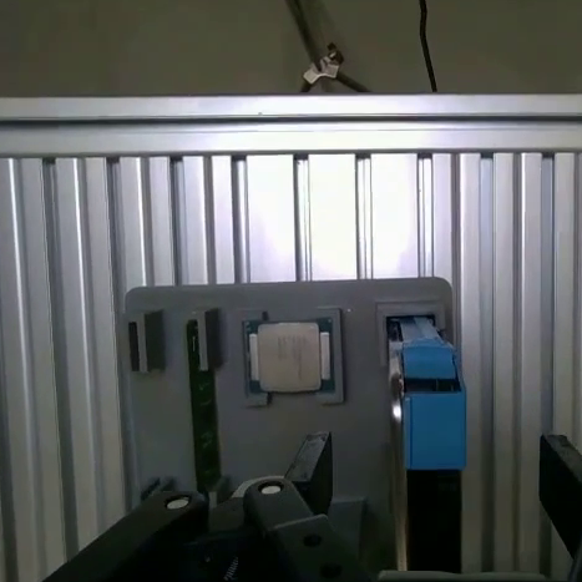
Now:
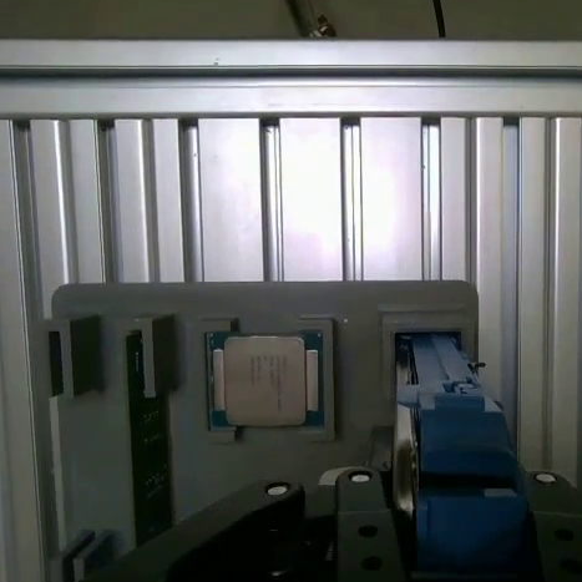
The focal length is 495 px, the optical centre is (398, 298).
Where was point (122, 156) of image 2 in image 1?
[188, 184]
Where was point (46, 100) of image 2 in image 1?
[132, 142]
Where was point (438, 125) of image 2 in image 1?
[430, 158]
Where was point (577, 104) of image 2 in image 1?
[539, 142]
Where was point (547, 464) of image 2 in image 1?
[519, 426]
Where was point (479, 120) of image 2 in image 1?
[462, 155]
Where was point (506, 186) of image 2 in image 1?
[484, 206]
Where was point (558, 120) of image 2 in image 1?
[525, 154]
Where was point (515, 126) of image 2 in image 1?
[491, 159]
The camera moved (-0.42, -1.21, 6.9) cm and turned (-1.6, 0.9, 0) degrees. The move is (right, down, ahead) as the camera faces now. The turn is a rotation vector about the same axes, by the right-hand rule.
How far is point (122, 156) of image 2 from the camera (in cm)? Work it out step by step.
Match in image 1: (188, 184)
Lens distortion: small
With the camera's turn undone = (188, 184) rotated by (1.6, -0.9, 0) degrees = (177, 169)
Parallax in x = 177 − 122 = 55 px
Pixels from centre = 177 − 398 = -221 px
Depth = (focal length × move right − pixels from centre × move ahead) / parallax = (495 × (-0.42) − (-221) × 6.9) / 55 = (-207.9 − (-1524.9)) / 55 = 1317 / 55 = 23.9 cm
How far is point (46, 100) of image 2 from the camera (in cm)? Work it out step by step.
Match in image 1: (132, 142)
Lens distortion: small
With the camera's turn undone = (132, 142) rotated by (1.6, -0.9, 0) degrees = (119, 125)
Parallax in x = 119 − 46 = 73 px
Pixels from centre = 119 − 398 = -279 px
Depth = (focal length × move right − pixels from centre × move ahead) / parallax = (495 × (-0.42) − (-279) × 6.9) / 73 = (-207.9 − (-1925.1)) / 73 = 1717.2 / 73 = 23.5 cm
